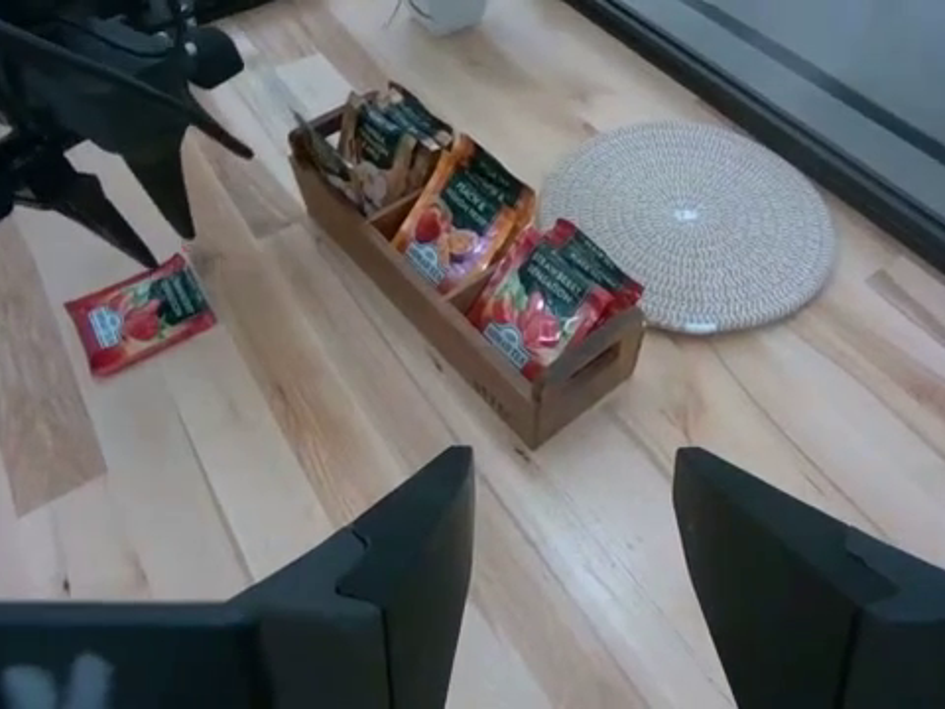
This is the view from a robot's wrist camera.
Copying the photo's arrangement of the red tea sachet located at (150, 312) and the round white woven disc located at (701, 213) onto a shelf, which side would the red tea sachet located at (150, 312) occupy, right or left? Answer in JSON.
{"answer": "left"}
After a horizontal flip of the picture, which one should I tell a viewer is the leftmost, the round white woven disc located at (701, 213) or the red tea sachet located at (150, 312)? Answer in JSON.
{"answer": "the round white woven disc"}
